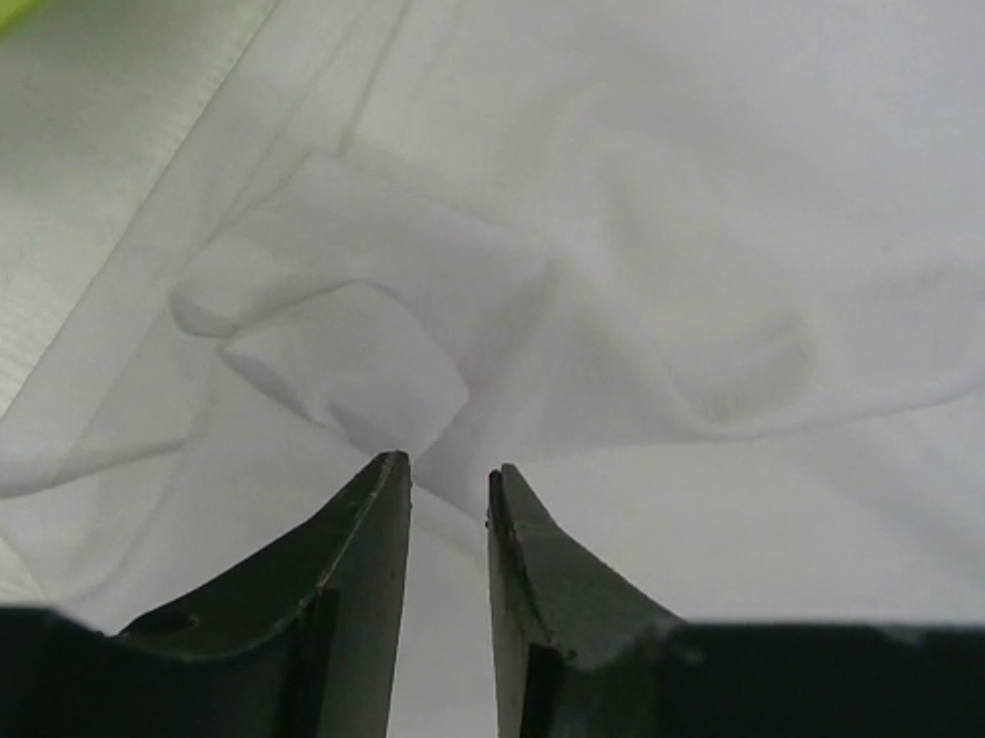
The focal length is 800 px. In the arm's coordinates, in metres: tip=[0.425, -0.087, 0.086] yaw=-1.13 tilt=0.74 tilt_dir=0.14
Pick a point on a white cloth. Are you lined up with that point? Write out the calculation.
White cloth: pixel (741, 154)
Going straight down, the gripper lands at: (393, 401)
Error right in the picture: about 0.098 m
Error up in the picture: about 0.067 m
Picture right, in the arm's axes = (cos(yaw), sin(yaw)) = (cos(-1.13), sin(-1.13)) = (0.427, -0.904)
Picture up, in the arm's axes = (-sin(yaw), cos(yaw)) = (0.904, 0.427)
Move = error right * picture right + error up * picture up = 0.098 * (0.427, -0.904) + 0.067 * (0.904, 0.427) = (0.102, -0.060) m
Target = tip + move = (0.425, -0.087) + (0.102, -0.060) = (0.527, -0.147) m
Length of the move = sqrt(0.102^2 + (-0.060)^2) = 0.118 m
Lined up (within 0.02 m)? 0.118 >= 0.02, so no
